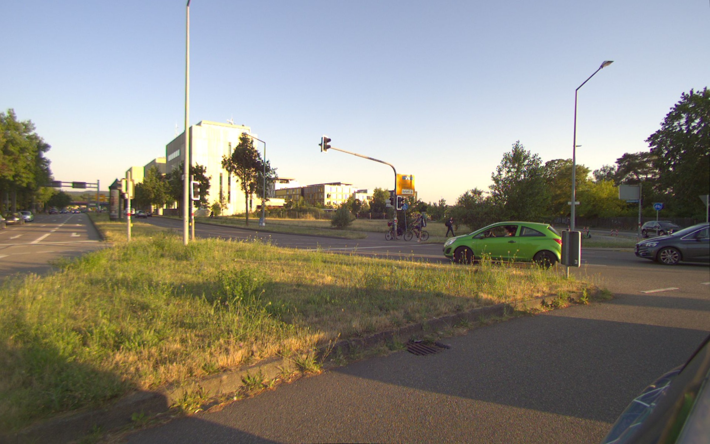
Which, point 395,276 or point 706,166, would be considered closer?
point 395,276

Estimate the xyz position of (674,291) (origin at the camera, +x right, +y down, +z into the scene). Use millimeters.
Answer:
(6849, 1493, 7759)

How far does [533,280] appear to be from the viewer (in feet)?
25.0

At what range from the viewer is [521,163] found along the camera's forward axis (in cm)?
3014

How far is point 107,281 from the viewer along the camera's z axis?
6.47 meters

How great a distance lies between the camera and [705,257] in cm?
1297

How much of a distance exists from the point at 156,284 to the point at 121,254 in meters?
5.44

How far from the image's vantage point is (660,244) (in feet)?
44.5

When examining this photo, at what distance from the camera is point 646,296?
7.23 metres

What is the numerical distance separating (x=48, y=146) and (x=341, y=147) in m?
46.9

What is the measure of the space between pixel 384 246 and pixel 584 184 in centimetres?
6997

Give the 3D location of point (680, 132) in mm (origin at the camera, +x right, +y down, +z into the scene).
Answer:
(45002, -11218, 50077)

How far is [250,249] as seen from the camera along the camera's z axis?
12574 millimetres

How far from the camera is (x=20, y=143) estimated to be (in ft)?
146

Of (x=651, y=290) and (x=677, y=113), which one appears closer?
(x=651, y=290)

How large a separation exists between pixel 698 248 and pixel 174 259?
17506mm

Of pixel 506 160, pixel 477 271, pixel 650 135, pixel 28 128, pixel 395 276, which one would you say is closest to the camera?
pixel 395 276

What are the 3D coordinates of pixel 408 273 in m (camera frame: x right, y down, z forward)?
(1.27, 1.17, 8.00)

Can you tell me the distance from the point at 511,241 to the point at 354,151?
13.6 m

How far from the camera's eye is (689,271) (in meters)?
11.0

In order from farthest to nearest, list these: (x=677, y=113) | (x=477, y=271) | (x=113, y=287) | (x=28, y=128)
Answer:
1. (x=677, y=113)
2. (x=28, y=128)
3. (x=477, y=271)
4. (x=113, y=287)

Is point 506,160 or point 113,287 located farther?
point 506,160

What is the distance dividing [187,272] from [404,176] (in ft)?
67.3
